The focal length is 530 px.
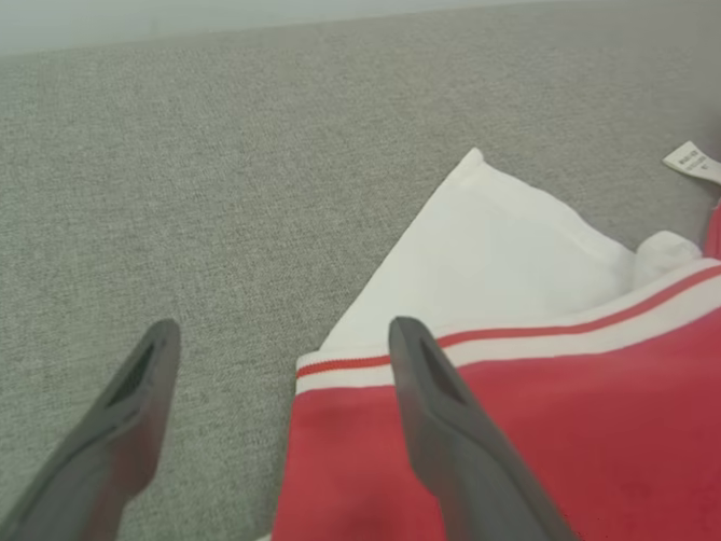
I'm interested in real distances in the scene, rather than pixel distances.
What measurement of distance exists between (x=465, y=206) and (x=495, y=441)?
147mm

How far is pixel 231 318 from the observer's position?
16.5 cm

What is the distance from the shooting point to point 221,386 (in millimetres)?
149

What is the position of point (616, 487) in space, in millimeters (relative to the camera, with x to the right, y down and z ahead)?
(63, 53, 132)

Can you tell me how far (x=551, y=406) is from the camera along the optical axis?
0.14 m

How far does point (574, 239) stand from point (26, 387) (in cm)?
19.9

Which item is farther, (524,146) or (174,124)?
(524,146)

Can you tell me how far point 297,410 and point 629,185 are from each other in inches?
7.41

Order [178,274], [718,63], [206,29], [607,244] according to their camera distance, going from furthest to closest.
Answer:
[206,29] → [718,63] → [607,244] → [178,274]

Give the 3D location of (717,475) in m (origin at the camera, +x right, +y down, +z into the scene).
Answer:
(0.088, 0.051, 0.136)

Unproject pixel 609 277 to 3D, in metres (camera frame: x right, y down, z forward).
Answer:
(0.090, 0.003, 0.205)

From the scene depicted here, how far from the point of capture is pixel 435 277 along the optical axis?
0.19 m

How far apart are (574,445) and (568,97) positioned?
8.25 inches

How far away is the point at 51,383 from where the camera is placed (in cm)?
13.8

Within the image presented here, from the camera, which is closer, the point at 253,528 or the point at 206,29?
the point at 253,528

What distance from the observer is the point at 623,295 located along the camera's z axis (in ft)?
0.66

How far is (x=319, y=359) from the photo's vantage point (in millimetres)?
156

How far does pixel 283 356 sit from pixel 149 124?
129 millimetres

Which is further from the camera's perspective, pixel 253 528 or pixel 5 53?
pixel 5 53

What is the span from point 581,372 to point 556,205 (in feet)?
0.30

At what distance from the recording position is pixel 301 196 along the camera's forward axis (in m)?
0.21

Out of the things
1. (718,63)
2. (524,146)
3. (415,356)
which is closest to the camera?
(415,356)

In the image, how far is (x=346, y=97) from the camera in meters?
0.26
